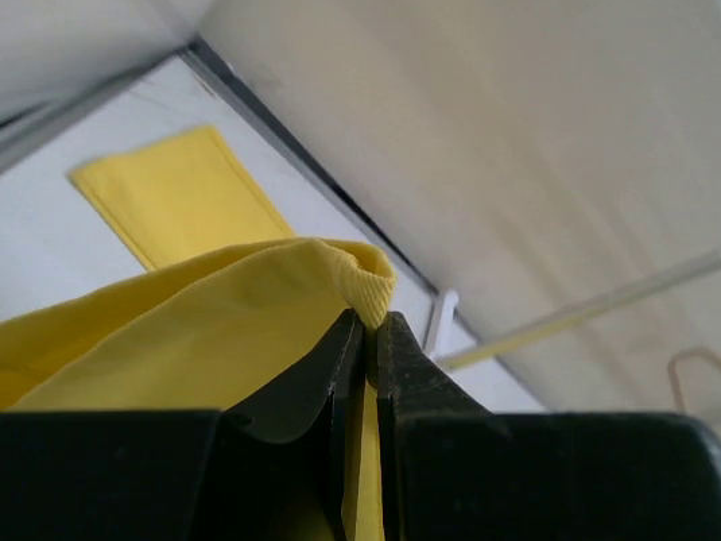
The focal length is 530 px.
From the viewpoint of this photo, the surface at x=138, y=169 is 599 mm away.
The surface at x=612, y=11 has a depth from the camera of 623 mm.
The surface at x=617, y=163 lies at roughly 744 mm from the camera.
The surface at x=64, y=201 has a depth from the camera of 519 mm.
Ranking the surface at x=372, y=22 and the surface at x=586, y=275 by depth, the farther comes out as the surface at x=586, y=275.
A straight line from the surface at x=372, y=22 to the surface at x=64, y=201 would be 439 mm long.
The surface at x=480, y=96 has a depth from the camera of 728 mm.
